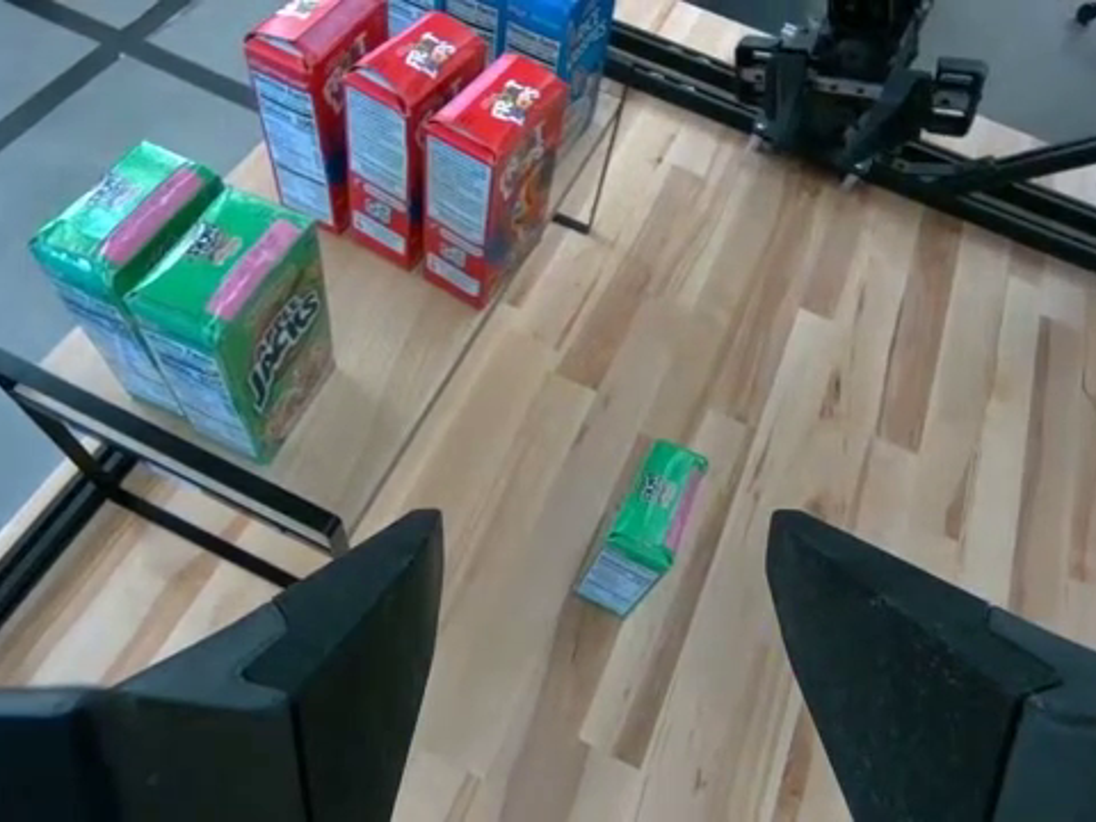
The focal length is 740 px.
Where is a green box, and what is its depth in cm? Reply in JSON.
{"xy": [99, 247], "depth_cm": 29.1}
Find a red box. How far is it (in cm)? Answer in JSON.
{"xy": [418, 69], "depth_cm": 36.2}
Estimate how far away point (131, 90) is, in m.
1.863
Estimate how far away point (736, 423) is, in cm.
61.0
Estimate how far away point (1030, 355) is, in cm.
68.9
